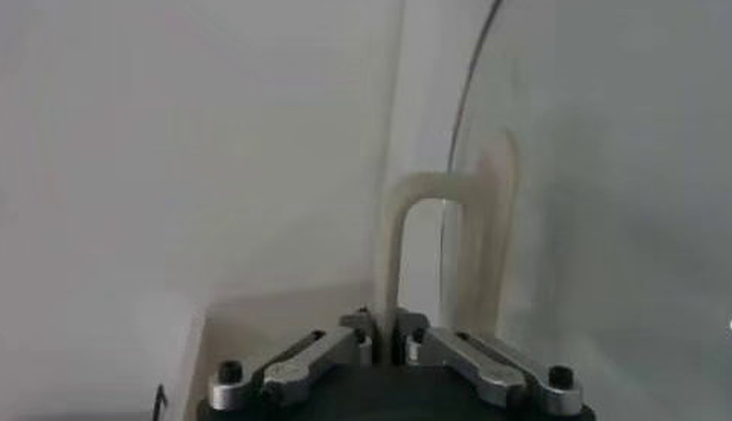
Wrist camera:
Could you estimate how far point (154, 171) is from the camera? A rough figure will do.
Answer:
Roughly 503 mm from the viewpoint.
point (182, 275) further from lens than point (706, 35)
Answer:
yep
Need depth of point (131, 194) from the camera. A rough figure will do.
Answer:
509 mm or so.
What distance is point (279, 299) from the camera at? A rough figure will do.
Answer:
586 mm.
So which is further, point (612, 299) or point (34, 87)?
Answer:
It's point (34, 87).
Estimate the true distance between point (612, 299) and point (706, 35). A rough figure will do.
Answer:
About 90 mm, straight-line.
